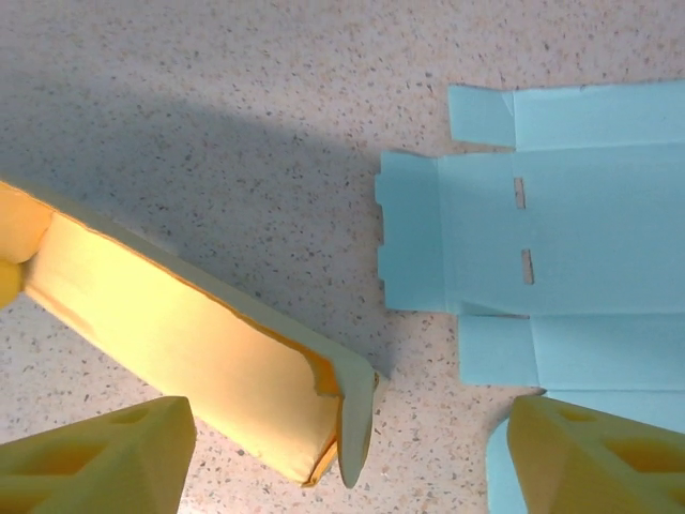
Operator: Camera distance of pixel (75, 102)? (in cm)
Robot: 31.1 cm or so.
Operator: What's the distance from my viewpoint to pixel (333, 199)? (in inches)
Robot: Maybe 10.4 in.
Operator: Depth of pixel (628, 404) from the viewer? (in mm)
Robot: Close to 212 mm.
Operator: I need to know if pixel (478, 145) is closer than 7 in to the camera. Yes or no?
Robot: no
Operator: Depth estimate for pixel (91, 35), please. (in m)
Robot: 0.324 m from the camera.
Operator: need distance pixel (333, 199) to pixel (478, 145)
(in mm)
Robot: Approximately 97 mm.
